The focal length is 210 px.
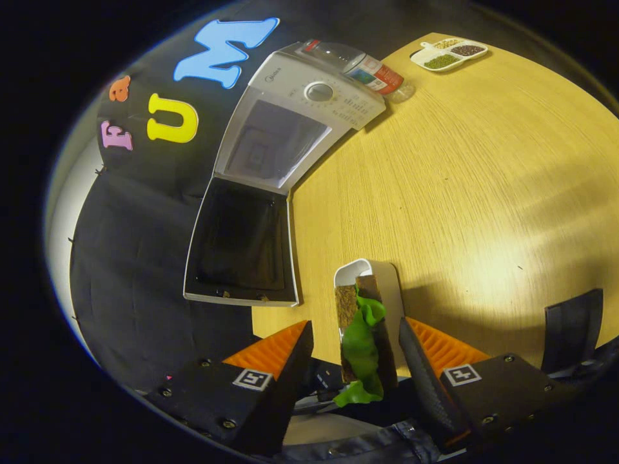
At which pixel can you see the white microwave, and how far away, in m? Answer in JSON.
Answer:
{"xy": [314, 96], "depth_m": 0.275}

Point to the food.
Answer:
(362, 335)

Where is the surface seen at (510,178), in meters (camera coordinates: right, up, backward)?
(0.198, 0.068, -0.135)

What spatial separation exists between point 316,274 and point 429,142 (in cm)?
34.6

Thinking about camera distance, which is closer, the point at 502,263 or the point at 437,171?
the point at 502,263

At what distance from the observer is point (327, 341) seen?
14.14 inches

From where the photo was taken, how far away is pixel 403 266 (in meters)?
0.24

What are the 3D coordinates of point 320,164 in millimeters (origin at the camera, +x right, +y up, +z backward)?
(21, 186, -482)

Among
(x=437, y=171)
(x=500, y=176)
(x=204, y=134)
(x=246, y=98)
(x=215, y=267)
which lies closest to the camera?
(x=500, y=176)

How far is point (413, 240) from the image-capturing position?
238 millimetres

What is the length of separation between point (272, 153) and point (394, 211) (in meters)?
0.34

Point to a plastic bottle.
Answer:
(365, 67)

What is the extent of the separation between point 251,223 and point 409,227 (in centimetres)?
36.1

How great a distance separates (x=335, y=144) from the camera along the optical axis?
0.44m

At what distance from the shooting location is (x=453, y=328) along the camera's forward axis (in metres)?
0.16

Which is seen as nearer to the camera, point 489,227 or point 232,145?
point 489,227

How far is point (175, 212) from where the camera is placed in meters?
1.06

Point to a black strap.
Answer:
(571, 328)

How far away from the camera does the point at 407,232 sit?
0.817 ft

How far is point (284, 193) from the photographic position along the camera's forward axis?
604 mm

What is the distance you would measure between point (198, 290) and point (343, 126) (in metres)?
0.44
